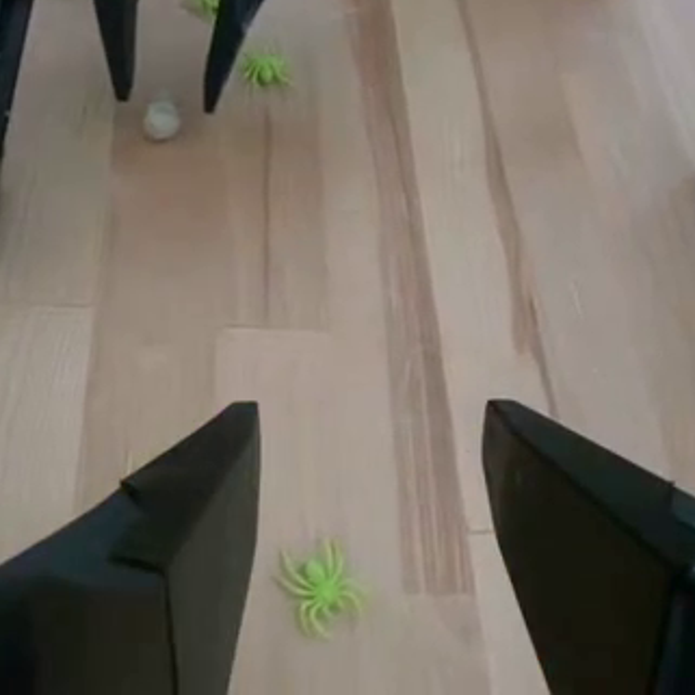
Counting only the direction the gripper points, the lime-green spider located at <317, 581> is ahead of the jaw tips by 10.8 centimetres.
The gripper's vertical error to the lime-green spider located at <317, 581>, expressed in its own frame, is 12.5 centimetres down.
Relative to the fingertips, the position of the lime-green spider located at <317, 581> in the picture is lower.
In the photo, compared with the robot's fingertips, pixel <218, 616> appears lower.
